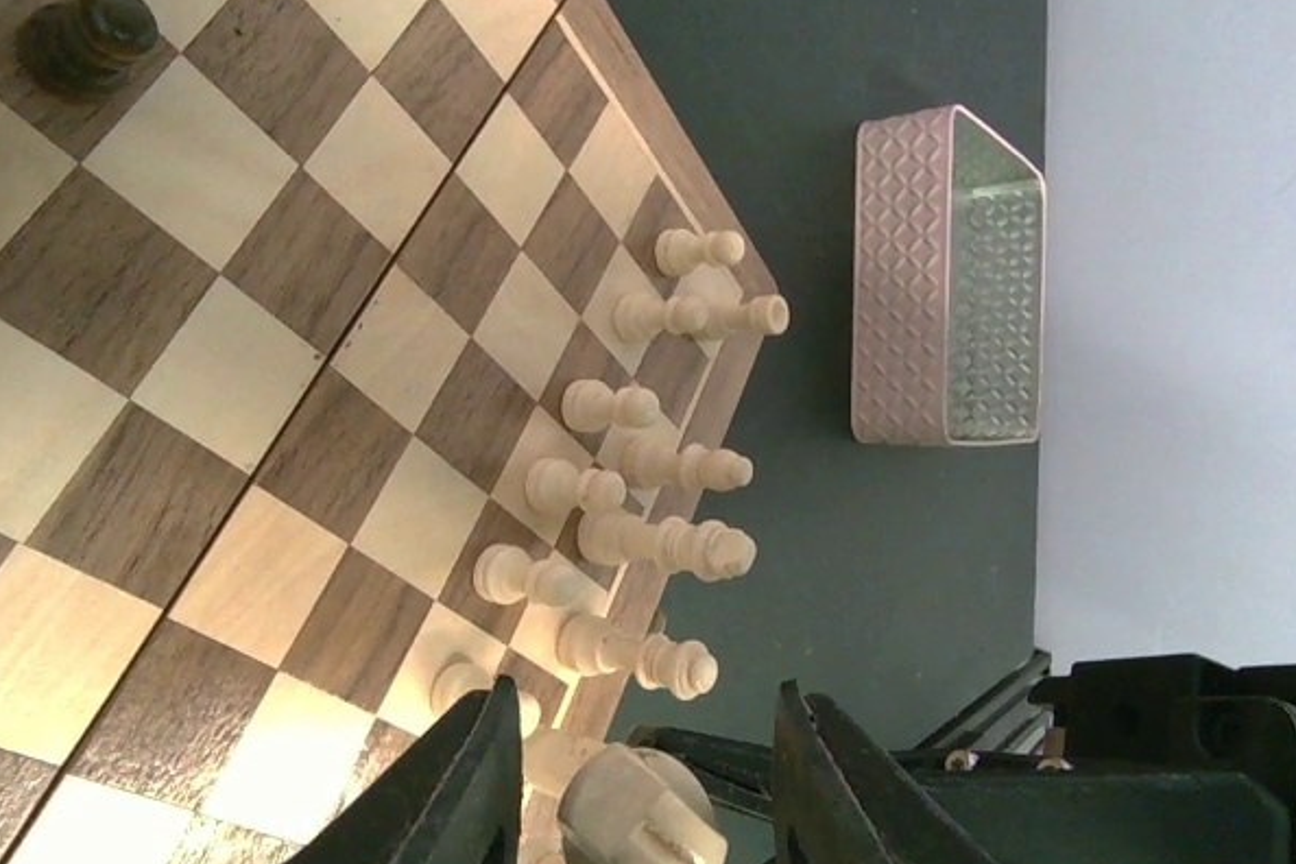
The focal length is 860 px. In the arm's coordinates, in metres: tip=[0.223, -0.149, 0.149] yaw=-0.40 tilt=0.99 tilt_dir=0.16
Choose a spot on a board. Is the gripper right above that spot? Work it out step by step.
Board: pixel (280, 297)
Where the gripper would land: (188, 609)
Offset right in the image: about 0.018 m
Offset up in the image: about 0.064 m
Image right, in the arm's axes = (cos(yaw), sin(yaw)) = (cos(-0.40), sin(-0.40)) = (0.921, -0.389)
Image up, in the arm's axes = (-sin(yaw), cos(yaw)) = (0.389, 0.921)
Move = offset right * image right + offset up * image up = 0.018 * (0.921, -0.389) + 0.064 * (0.389, 0.921) = (0.041, 0.052) m
New position = tip + move = (0.223, -0.149) + (0.041, 0.052) = (0.264, -0.097) m
Length of the move = sqrt(0.041^2 + 0.052^2) = 0.066 m
Lined up (within 0.02 m)? 0.066 >= 0.02, so no
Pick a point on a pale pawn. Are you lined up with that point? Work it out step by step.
Pale pawn: pixel (507, 577)
Where the gripper would land: (188, 609)
Offset right in the image: about 0.075 m
Offset up in the image: about -0.001 m
Image right, in the arm's axes = (cos(yaw), sin(yaw)) = (cos(-0.40), sin(-0.40)) = (0.921, -0.389)
Image up, in the arm's axes = (-sin(yaw), cos(yaw)) = (0.389, 0.921)
Move = offset right * image right + offset up * image up = 0.075 * (0.921, -0.389) + (-0.001) * (0.389, 0.921) = (0.069, -0.030) m
New position = tip + move = (0.223, -0.149) + (0.069, -0.030) = (0.292, -0.179) m
Length of the move = sqrt(0.069^2 + (-0.030)^2) = 0.075 m
Lined up (within 0.02 m)? 0.075 >= 0.02, so no
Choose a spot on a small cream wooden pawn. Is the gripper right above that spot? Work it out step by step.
Small cream wooden pawn: pixel (594, 406)
Where the gripper would land: (188, 609)
Offset right in the image: about 0.106 m
Offset up in the image: about 0.044 m
Image right, in the arm's axes = (cos(yaw), sin(yaw)) = (cos(-0.40), sin(-0.40)) = (0.921, -0.389)
Image up, in the arm's axes = (-sin(yaw), cos(yaw)) = (0.389, 0.921)
Move = offset right * image right + offset up * image up = 0.106 * (0.921, -0.389) + 0.044 * (0.389, 0.921) = (0.115, -0.001) m
New position = tip + move = (0.223, -0.149) + (0.115, -0.001) = (0.338, -0.150) m
Length of the move = sqrt(0.115^2 + (-0.001)^2) = 0.115 m
Lined up (within 0.02 m)? 0.115 >= 0.02, so no
